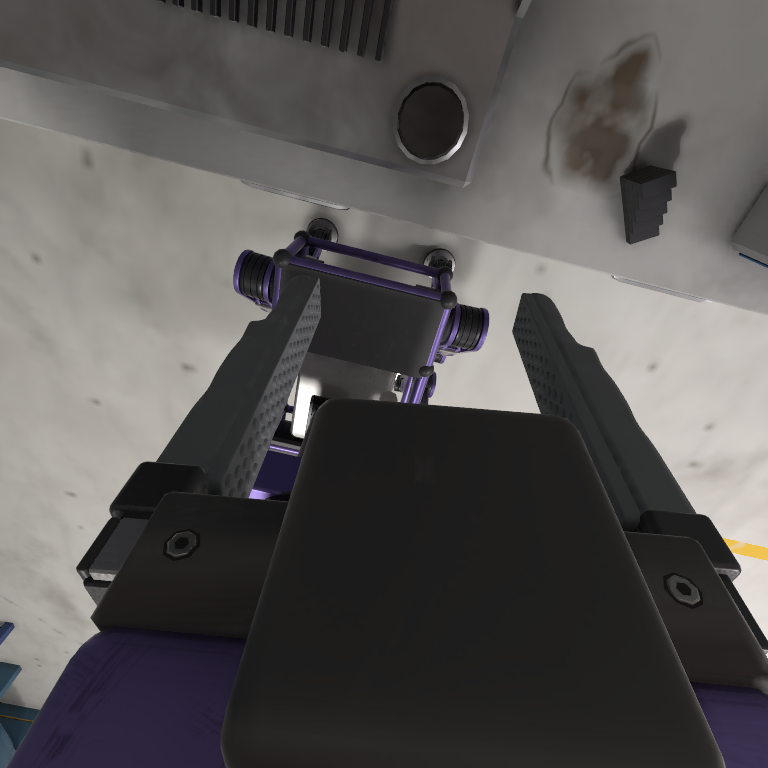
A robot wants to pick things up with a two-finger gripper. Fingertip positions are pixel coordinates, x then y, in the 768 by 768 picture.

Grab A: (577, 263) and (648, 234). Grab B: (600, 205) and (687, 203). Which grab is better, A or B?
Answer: B

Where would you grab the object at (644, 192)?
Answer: [[614, 218], [674, 197]]

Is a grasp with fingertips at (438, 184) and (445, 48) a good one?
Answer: Yes

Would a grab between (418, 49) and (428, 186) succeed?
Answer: Yes

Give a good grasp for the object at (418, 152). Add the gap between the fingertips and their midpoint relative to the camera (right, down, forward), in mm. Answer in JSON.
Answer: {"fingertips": [[392, 155], [471, 87]], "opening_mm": 65, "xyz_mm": [32, -179, 295]}

